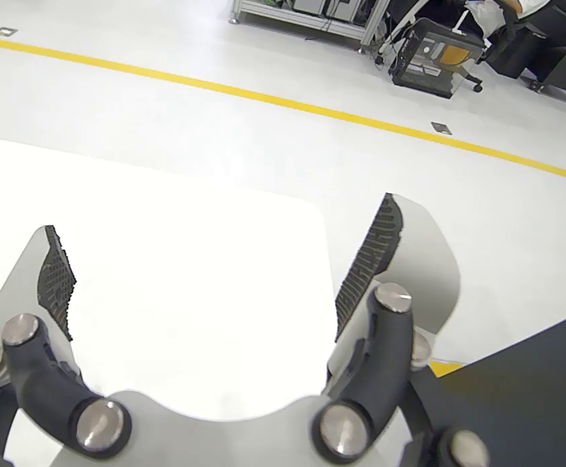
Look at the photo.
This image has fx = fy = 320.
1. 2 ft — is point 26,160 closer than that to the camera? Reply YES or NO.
YES
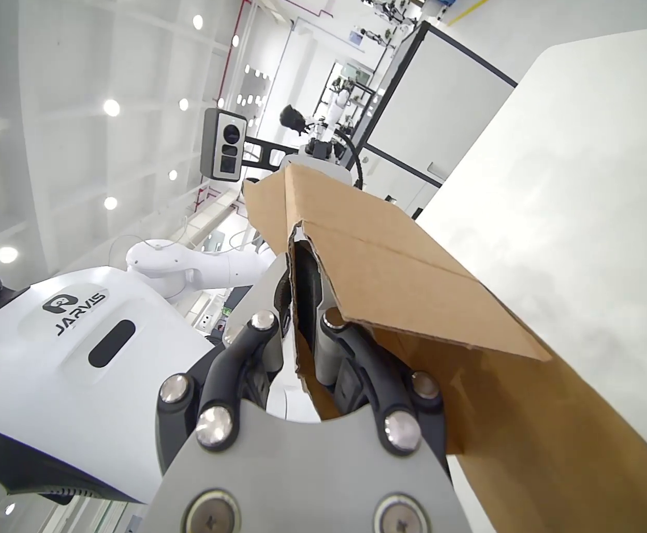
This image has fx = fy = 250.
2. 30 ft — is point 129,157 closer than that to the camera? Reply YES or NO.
YES
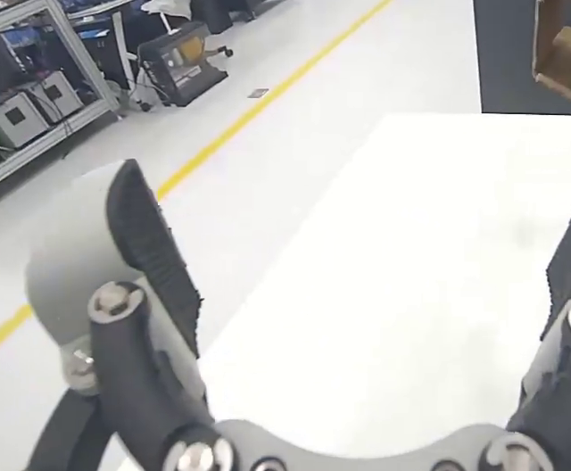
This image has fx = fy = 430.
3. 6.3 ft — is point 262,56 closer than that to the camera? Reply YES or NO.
NO
